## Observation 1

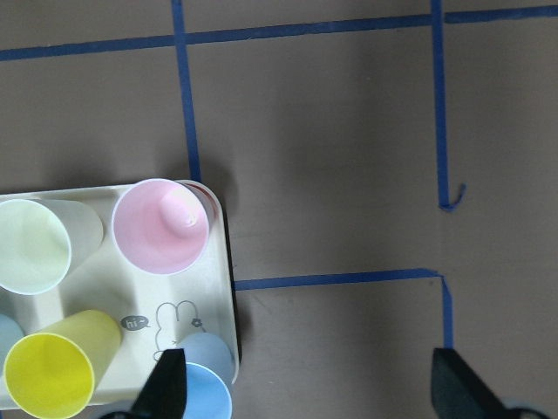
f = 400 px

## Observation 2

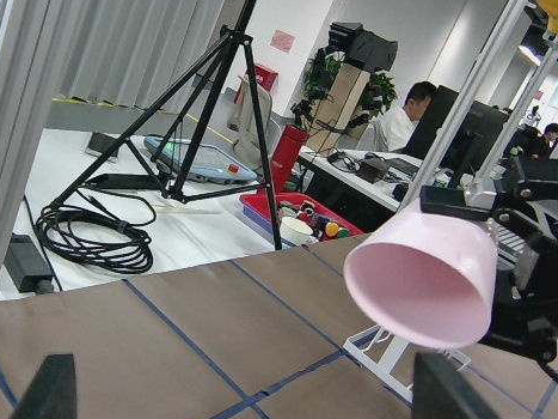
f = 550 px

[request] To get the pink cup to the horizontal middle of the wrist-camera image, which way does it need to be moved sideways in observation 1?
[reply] right
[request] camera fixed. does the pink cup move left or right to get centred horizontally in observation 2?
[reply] left
